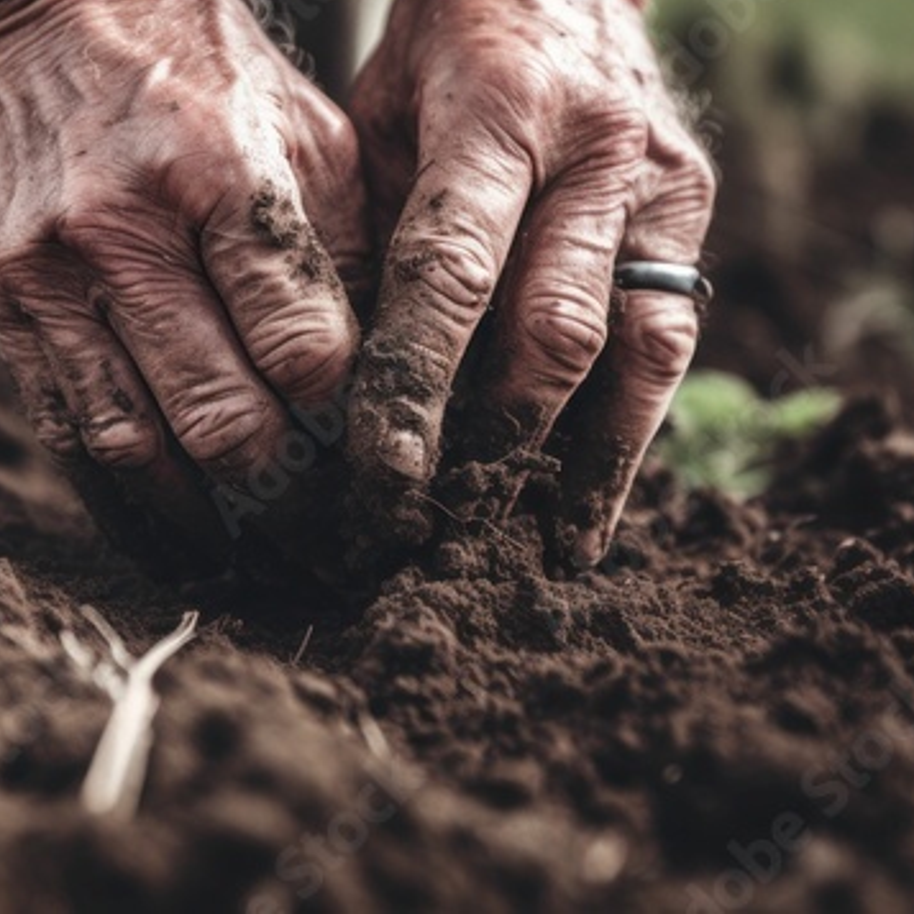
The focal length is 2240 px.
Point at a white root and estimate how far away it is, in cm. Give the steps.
Pixel: (126, 713)
Edge pixels: (111, 625), (111, 812)
Apparent size = 812 - 625 = 187 px
True size ~ 3.4 cm
Distance from the camera = focal length * true size / apparent size = 2240 * 3.4 / 187 = 40.7 cm
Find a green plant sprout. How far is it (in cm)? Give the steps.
Pixel: (736, 431)
Edge pixels: (659, 449), (841, 400)
Apparent size = sqrt((841 - 659)**2 + (449 - 400)**2) = 188 px
True size ~ 5.4 cm
Distance from the camera = focal length * true size / apparent size = 2240 * 5.4 / 188 = 64.3 cm
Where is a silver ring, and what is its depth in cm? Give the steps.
Pixel: (664, 280)
Edge pixels: (615, 272), (710, 288)
Apparent size = sqrt((710 - 615)**2 + (288 - 272)**2) = 96 px
True size ~ 2.2 cm
Distance from the camera = focal length * true size / apparent size = 2240 * 2.2 / 96 = 51.3 cm
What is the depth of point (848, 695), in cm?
45.0
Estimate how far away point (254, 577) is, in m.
0.519
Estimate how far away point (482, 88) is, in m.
0.502
